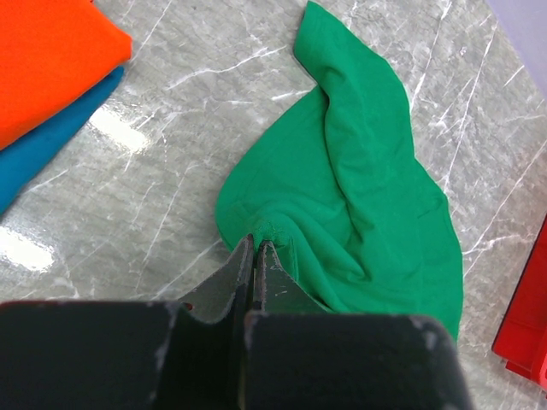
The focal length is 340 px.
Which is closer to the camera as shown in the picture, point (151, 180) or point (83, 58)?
point (83, 58)

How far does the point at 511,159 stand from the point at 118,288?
1.943ft

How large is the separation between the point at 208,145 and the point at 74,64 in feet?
0.399

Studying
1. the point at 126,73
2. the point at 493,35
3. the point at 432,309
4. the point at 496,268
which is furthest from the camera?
the point at 496,268

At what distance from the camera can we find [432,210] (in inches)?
16.97

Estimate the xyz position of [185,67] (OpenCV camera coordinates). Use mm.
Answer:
(-77, -124, 296)

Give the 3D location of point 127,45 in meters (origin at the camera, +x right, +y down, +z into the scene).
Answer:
(-0.103, -0.115, 0.237)

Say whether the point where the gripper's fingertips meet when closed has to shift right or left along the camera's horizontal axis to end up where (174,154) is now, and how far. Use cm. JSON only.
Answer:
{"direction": "left", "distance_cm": 8.1}

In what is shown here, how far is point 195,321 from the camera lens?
0.041 m

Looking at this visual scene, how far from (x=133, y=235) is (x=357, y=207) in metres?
0.220

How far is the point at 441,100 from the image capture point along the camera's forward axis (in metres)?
0.448

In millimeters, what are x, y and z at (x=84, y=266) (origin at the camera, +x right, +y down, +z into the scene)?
(-154, 49, 272)

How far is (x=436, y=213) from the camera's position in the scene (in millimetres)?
436

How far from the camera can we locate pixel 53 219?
10.23 inches

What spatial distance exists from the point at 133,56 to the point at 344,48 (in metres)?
0.207

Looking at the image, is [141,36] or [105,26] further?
[141,36]

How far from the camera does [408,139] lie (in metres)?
0.400

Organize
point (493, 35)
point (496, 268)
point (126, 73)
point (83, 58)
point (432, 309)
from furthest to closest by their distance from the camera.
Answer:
1. point (496, 268)
2. point (493, 35)
3. point (432, 309)
4. point (126, 73)
5. point (83, 58)

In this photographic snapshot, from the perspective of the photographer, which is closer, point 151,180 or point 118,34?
point 118,34

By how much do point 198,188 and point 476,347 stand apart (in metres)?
0.511

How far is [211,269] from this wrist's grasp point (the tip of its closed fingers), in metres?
0.184

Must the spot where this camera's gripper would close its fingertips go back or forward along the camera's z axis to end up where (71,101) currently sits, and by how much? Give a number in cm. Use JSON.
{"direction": "forward", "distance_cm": 7.2}

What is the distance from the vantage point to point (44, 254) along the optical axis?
25.9 centimetres

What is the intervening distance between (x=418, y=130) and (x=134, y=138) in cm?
34.4

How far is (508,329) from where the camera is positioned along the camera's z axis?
0.540 meters

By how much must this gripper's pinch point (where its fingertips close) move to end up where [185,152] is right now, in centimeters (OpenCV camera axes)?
(-7.2, -6.7, 15.2)

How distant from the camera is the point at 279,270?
0.345 ft
